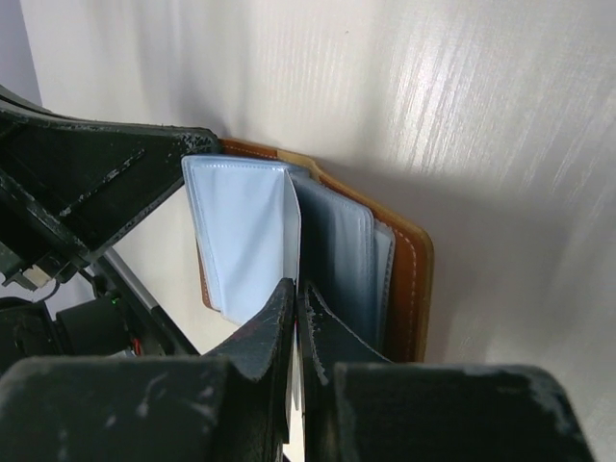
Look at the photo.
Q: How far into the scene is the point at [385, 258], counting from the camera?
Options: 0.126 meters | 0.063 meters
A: 0.126 meters
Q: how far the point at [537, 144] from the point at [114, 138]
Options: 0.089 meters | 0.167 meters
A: 0.167 meters
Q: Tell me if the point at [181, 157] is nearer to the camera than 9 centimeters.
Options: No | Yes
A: No
